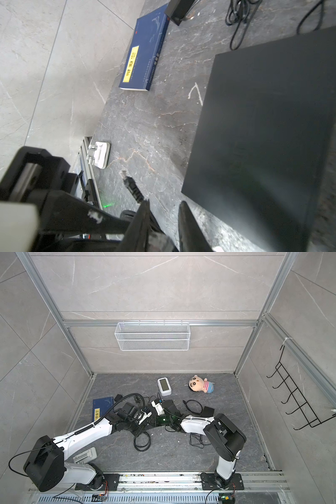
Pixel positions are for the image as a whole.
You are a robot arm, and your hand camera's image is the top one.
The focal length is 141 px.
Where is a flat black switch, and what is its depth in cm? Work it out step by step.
Pixel: (265, 130)
Edges: (241, 234), (283, 38)
Span in pixels = √((283 − 241)² + (234 − 38)²) = 200 px
True span ≈ 15.7 cm
Distance = focal length × true span / span in pixels = 141 × 15.7 / 200 = 11.1 cm
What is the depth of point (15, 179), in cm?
9.8
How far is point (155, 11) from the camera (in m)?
0.339
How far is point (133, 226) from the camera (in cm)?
6.9
